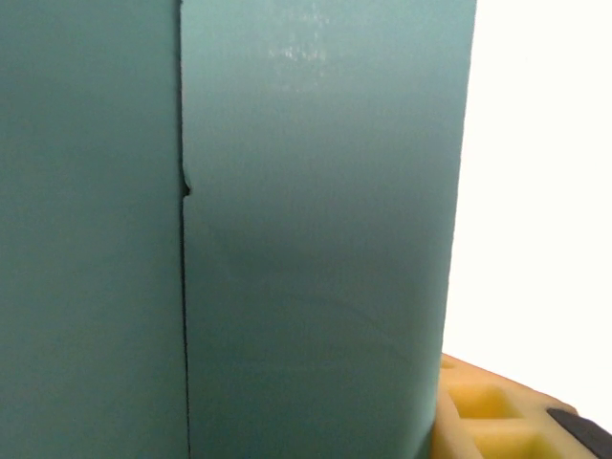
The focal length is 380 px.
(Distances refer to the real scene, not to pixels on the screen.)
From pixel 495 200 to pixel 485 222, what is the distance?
0.47 inches

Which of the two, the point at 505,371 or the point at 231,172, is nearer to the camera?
the point at 231,172

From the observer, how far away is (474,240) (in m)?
0.19

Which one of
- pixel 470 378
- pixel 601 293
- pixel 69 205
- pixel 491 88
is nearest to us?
pixel 69 205

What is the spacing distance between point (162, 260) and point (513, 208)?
175 mm

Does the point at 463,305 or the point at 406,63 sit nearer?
the point at 406,63

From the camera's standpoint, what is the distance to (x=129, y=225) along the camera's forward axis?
54 mm

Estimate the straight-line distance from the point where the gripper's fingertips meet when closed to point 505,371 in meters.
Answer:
0.13

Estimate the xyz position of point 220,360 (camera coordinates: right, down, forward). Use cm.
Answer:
(-1.3, 2.1, 6.0)

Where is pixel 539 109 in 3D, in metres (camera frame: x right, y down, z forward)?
(0.114, -0.058, 0.179)

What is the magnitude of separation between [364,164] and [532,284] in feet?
0.52

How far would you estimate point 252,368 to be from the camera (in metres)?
0.06

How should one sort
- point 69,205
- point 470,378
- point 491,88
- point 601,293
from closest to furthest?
point 69,205, point 470,378, point 601,293, point 491,88

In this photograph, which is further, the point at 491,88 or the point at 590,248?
the point at 491,88

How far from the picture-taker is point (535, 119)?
0.18 m

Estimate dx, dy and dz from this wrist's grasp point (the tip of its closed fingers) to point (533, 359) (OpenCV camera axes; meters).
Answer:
(0.105, 0.026, 0.079)

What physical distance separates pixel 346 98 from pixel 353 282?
0.03m

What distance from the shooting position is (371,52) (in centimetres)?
5.3

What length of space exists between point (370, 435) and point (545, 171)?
0.17 m

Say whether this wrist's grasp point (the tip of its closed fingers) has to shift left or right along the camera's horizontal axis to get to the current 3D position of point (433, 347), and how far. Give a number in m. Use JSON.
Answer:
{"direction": "right", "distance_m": 0.019}

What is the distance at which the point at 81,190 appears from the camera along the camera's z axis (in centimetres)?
4.8

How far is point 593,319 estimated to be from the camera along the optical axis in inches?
6.44

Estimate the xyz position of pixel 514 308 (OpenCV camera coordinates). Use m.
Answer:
(0.101, 0.038, 0.177)

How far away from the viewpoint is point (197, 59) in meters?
0.05

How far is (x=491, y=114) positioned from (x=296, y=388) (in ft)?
0.59

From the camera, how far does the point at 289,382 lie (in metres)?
0.06

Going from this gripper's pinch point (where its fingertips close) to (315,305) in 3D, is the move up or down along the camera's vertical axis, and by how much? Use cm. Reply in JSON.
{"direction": "up", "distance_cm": 2.3}
